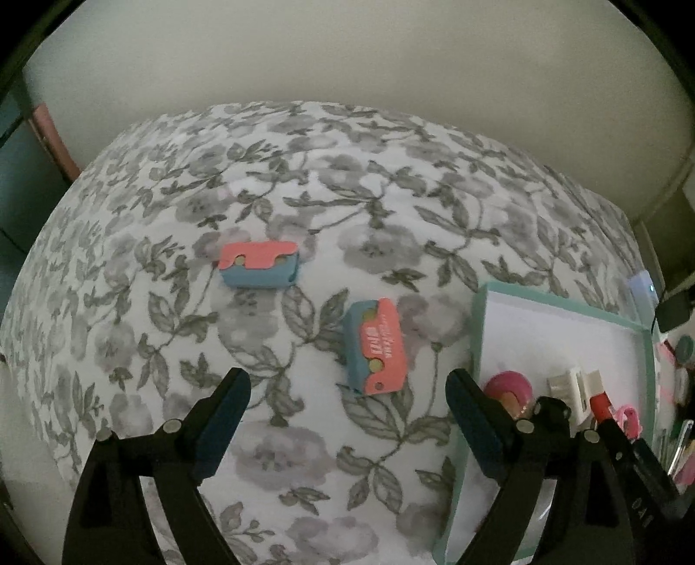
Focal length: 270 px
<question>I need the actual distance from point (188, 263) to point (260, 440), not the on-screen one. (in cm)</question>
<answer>Approximately 18.1 cm.</answer>
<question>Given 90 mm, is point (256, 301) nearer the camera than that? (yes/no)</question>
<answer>no</answer>
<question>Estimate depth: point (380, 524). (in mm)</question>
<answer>Looks like 142 mm.</answer>
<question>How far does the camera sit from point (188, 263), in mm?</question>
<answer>Roughly 233 mm.</answer>
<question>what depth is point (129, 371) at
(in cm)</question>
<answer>Somewhere near 18.5 cm.</answer>
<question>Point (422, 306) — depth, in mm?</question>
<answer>About 214 mm from the camera.</answer>
